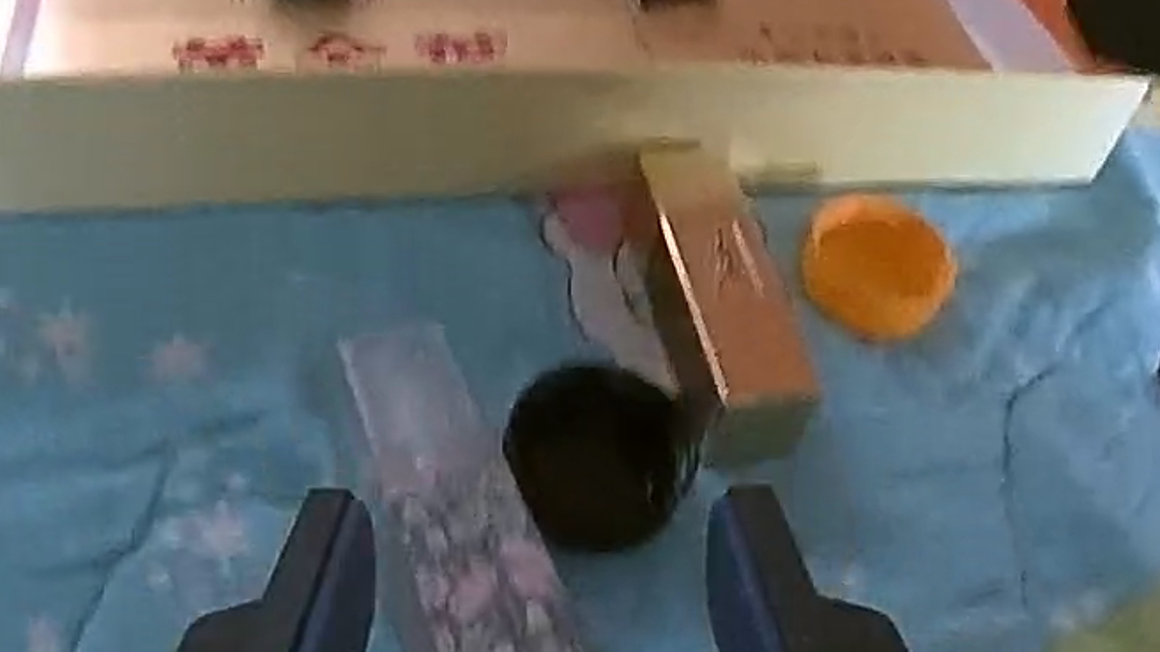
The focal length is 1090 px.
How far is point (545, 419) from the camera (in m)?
0.168
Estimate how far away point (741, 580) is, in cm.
10.3
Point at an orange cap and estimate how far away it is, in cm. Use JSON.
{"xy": [879, 262], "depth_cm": 20.8}
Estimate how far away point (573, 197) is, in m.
0.216
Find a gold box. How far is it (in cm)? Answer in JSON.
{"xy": [725, 310], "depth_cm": 18.2}
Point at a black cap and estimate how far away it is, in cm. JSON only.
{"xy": [602, 458], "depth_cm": 16.6}
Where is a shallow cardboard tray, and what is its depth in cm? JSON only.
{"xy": [243, 161], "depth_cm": 19.3}
